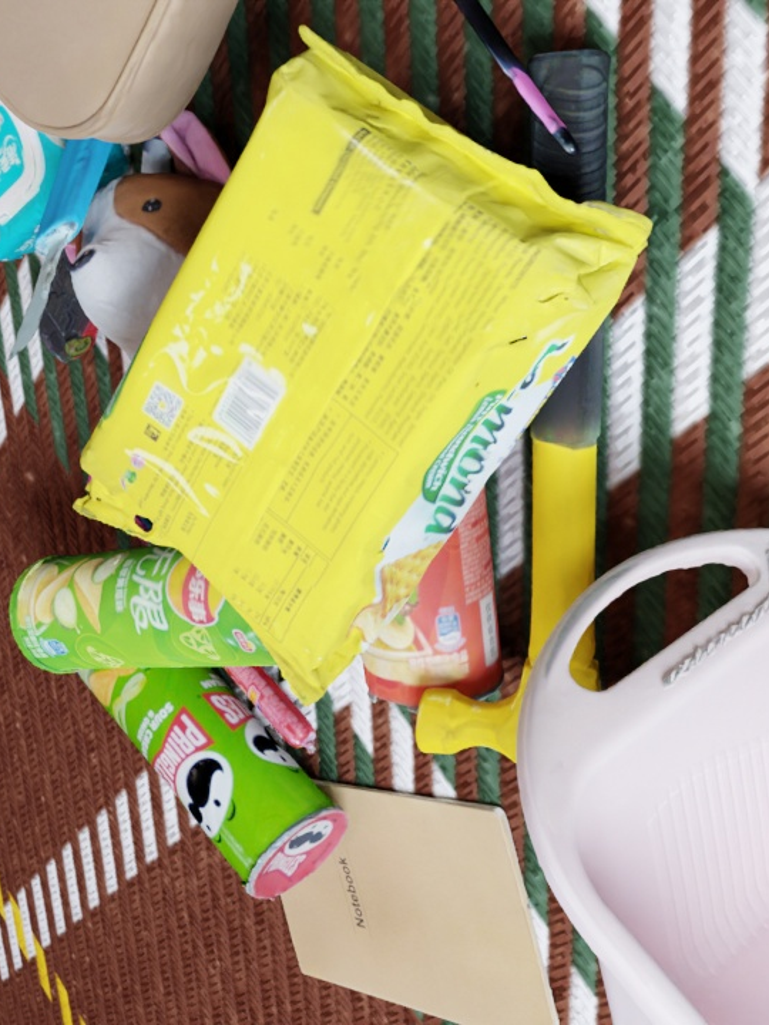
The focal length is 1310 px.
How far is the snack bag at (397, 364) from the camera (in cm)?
53.1
